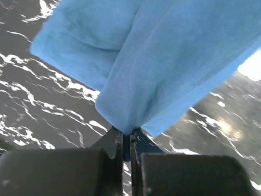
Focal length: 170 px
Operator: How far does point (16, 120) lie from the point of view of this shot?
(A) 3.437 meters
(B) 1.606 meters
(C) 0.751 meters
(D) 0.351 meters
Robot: D
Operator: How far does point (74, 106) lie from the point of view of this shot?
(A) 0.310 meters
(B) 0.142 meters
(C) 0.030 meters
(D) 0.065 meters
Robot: A
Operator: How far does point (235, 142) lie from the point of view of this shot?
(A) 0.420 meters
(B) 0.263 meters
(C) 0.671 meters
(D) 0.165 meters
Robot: B
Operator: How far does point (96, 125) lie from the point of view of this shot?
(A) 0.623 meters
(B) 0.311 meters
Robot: B
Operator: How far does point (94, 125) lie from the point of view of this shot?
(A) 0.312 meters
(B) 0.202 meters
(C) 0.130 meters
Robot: A
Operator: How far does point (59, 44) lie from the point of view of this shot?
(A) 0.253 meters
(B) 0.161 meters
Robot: A
